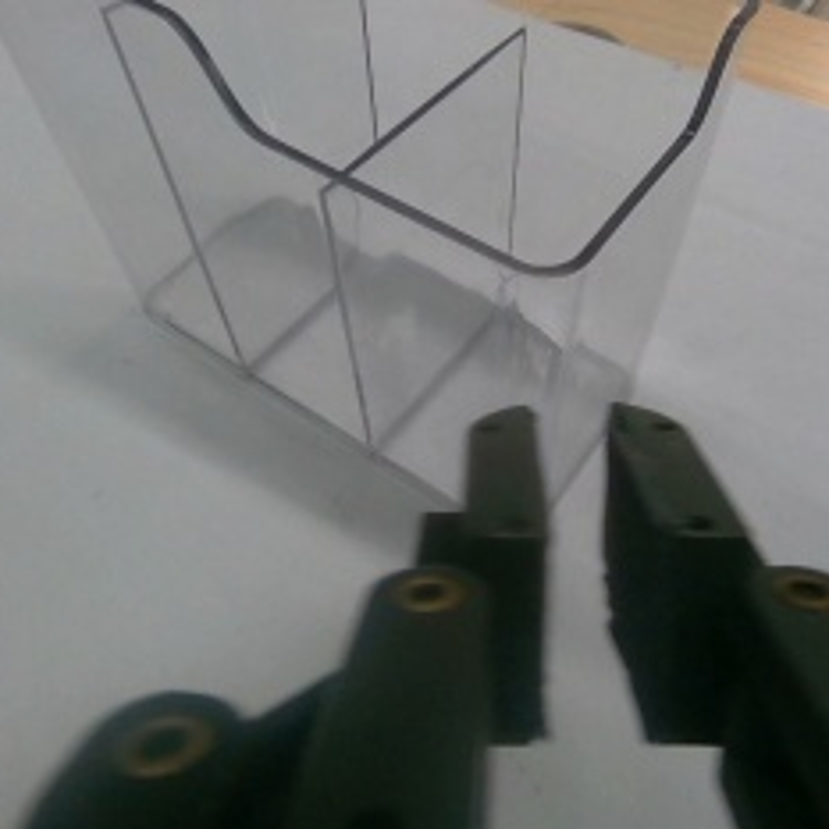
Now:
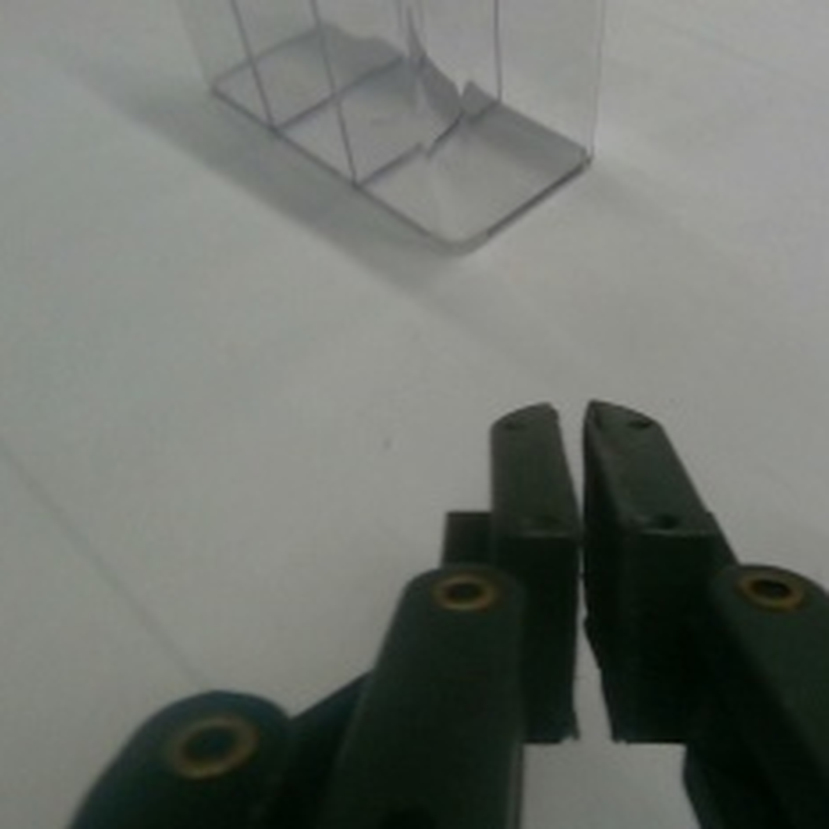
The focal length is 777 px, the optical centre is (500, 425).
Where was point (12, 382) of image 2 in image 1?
out of view
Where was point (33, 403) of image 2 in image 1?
out of view
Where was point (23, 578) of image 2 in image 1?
out of view
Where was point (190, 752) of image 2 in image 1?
on the gripper
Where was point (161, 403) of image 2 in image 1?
out of view
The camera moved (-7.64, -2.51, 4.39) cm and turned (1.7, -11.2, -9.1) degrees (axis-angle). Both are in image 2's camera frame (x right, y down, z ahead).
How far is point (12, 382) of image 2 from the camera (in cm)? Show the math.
In image 1: out of view, so can't triangulate
Depth by eye ≈ 19.0 cm
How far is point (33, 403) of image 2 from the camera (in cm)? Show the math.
In image 1: out of view, so can't triangulate
Depth by eye ≈ 18.6 cm
